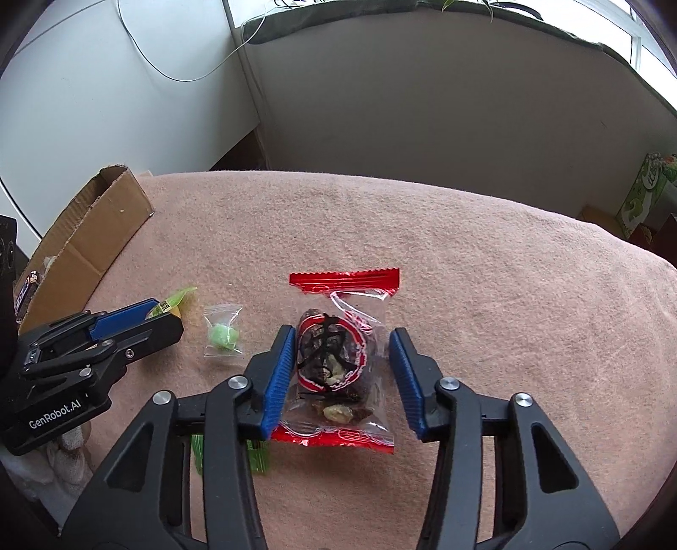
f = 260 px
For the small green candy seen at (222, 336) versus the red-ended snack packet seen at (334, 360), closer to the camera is the red-ended snack packet.
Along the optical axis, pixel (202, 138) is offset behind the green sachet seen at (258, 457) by 15.9 inches.
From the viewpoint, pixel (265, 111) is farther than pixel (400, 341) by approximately 20.6 inches.
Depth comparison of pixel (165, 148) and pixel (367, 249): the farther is pixel (165, 148).
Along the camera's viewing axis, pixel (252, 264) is 6.6 inches out.
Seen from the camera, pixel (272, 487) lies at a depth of 3.4 inches.
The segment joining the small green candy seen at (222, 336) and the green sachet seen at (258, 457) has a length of 2.6 inches.
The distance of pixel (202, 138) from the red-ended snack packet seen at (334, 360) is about 24.3 inches.
